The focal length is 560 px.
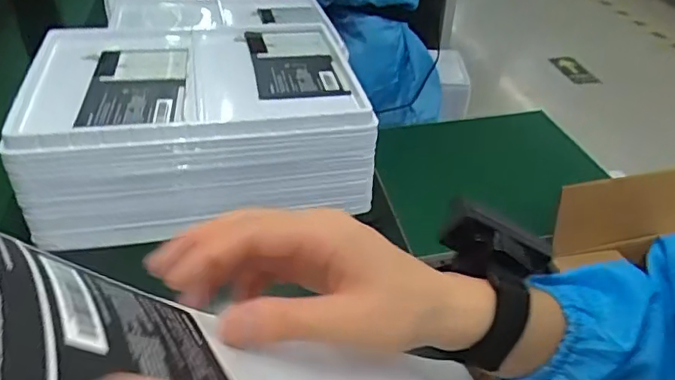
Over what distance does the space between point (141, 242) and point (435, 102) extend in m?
0.90

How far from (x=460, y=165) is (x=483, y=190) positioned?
82mm

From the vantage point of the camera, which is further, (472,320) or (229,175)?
(229,175)

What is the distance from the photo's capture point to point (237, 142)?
1.681 ft

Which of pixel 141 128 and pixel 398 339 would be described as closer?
pixel 398 339

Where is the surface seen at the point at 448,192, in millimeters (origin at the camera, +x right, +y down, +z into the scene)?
(258, 5, 1295)

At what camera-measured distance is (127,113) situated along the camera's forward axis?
512 millimetres

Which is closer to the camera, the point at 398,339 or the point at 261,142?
the point at 398,339

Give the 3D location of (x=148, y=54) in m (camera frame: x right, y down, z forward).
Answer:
(-0.204, -0.147, 0.619)

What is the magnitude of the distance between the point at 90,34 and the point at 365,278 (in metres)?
0.53

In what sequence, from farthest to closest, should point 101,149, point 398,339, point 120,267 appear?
point 120,267
point 101,149
point 398,339

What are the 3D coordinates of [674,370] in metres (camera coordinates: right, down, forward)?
(0.206, 0.110, 0.331)

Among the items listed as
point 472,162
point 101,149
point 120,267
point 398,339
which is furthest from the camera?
point 472,162

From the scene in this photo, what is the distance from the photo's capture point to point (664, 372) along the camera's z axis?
0.33 m

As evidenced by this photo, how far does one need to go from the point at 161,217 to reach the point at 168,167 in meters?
0.06

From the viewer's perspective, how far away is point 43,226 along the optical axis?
0.52m

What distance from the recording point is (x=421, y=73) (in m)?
1.29

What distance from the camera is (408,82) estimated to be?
126.6 centimetres

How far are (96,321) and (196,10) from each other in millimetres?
796

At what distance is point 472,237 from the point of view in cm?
34.4

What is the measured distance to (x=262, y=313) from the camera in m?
0.26

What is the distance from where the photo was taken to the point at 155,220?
53.9 centimetres

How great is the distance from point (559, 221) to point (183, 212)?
620mm
